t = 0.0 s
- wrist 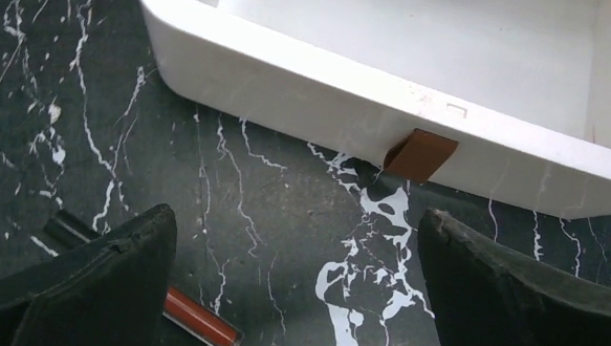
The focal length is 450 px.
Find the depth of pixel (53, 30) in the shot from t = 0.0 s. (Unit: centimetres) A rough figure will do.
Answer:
23cm
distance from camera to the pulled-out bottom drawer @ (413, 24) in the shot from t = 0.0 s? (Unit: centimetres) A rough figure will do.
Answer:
26cm
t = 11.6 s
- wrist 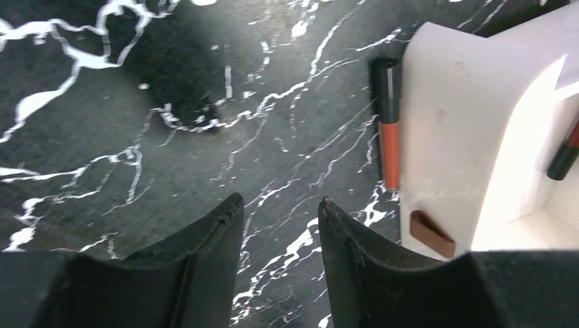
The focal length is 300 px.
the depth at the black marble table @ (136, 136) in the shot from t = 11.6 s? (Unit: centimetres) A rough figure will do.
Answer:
16cm
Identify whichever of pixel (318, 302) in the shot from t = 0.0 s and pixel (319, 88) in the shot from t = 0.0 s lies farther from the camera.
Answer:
pixel (318, 302) in the shot from t = 0.0 s
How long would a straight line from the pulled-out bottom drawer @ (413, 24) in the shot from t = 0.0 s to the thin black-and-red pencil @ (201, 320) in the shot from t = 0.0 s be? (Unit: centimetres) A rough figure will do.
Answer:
20cm
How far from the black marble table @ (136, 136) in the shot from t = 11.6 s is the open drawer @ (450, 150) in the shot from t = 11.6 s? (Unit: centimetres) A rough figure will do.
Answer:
17cm
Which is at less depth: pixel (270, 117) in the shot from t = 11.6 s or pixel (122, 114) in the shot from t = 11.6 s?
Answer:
pixel (122, 114) in the shot from t = 11.6 s
